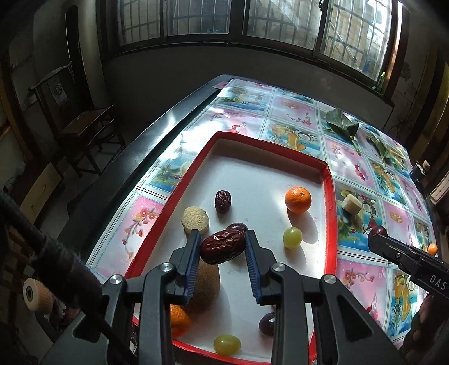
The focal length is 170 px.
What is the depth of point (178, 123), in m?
0.34
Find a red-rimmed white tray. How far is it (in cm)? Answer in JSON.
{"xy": [256, 170], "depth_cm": 26.6}
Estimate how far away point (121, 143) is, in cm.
134.9
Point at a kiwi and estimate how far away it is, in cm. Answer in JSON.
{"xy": [206, 290], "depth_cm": 13.0}
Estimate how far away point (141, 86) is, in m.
1.25
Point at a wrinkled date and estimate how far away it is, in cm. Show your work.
Pixel: (222, 246)
Edge pixels: (216, 232), (227, 260)
Apparent size = √((227 − 216)² + (260 − 232)²) = 30 px
True size ≈ 2.0 cm
Depth = focal length × true size ÷ apparent size = 170 × 2.0 ÷ 30 = 11.3 cm
